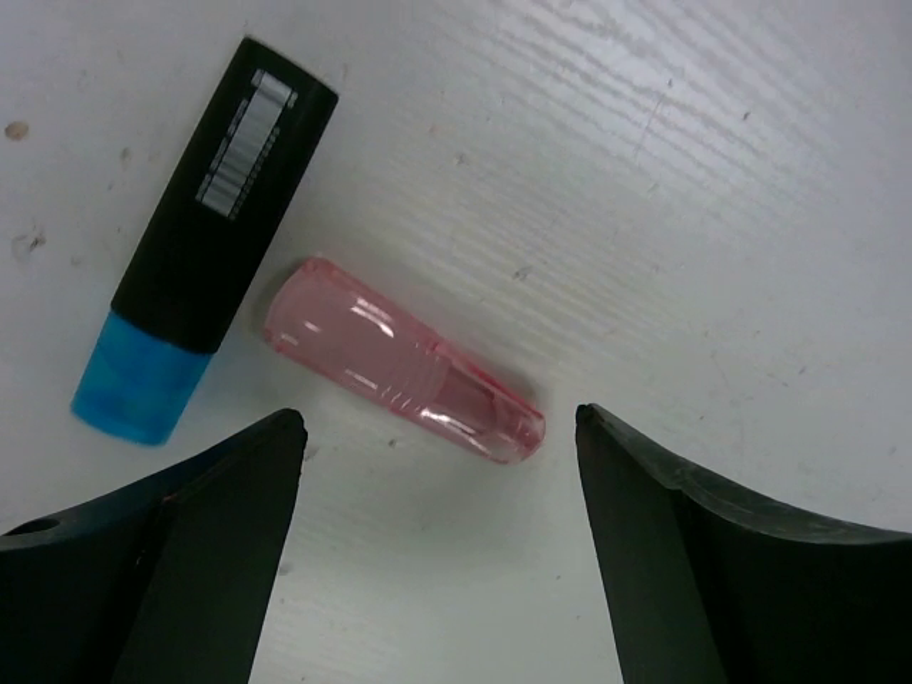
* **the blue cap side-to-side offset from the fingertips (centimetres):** left by 7.7
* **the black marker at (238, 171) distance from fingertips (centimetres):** 7.8
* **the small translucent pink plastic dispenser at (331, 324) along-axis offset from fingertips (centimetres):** 1.7
